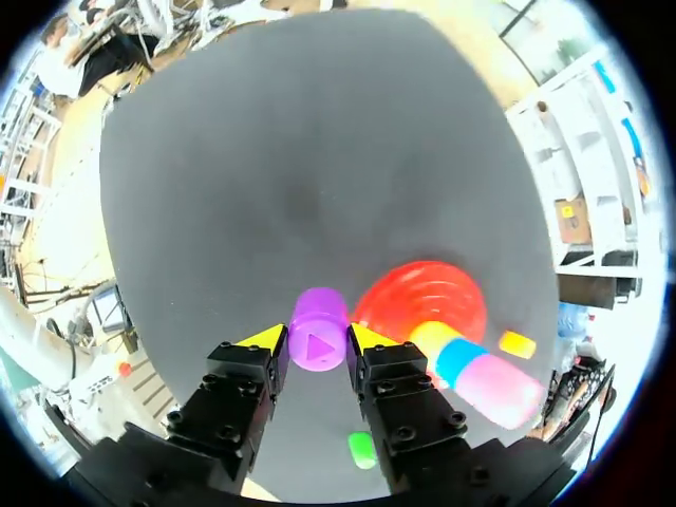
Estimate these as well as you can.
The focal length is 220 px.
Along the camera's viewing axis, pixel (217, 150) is 213 mm out.
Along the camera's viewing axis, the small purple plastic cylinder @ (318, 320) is 101 mm out.
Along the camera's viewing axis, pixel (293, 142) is 219 mm out.
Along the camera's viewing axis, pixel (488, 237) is 237 mm out.
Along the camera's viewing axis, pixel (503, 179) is 240 mm out.
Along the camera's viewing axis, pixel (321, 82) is 220 mm out.
